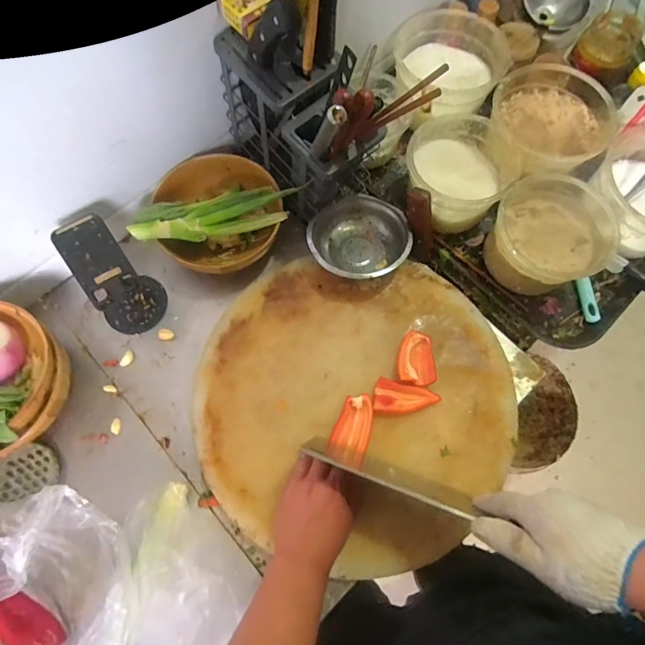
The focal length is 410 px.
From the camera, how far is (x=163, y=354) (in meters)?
0.586

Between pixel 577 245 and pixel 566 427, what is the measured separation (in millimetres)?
645

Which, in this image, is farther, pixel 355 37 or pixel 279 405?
pixel 355 37

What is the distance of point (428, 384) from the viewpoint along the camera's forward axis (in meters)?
0.534

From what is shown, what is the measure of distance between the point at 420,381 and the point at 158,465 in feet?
1.194

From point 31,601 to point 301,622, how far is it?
337 mm

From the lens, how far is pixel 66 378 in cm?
52.6

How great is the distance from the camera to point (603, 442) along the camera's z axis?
1.295 metres

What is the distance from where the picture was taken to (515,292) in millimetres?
597

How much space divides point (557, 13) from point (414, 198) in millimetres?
509

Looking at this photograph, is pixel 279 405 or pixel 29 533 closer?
pixel 29 533

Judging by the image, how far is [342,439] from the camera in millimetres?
518

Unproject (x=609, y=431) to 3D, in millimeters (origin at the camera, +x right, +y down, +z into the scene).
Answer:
(920, 348, 1304)

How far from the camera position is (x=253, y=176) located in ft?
2.097

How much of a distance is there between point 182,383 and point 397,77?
57.5 cm

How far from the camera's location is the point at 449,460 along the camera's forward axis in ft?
1.709

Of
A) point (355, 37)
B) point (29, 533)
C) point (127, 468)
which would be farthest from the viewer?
point (355, 37)

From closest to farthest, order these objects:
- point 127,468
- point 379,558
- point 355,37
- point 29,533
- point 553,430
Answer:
point 29,533 → point 379,558 → point 127,468 → point 355,37 → point 553,430

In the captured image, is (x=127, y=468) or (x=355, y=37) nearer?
(x=127, y=468)

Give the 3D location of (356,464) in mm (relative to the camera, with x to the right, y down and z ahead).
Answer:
(42, 177, 508)

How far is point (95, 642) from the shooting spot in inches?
15.11

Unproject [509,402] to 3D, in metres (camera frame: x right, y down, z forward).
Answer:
(0.246, 0.106, 0.536)

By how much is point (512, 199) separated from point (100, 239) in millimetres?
567
